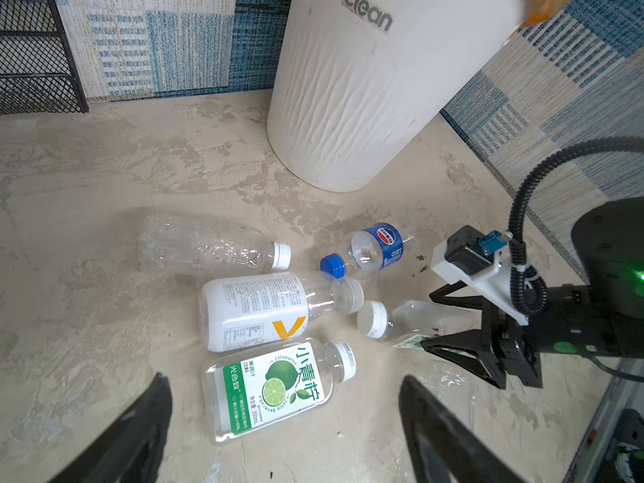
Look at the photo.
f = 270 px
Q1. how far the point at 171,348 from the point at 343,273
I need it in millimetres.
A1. About 209 millimetres apart.

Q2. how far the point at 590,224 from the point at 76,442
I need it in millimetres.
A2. About 437 millimetres apart.

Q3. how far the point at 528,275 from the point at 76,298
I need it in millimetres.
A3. About 420 millimetres apart.

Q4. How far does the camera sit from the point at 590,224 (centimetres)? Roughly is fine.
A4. 23 centimetres.

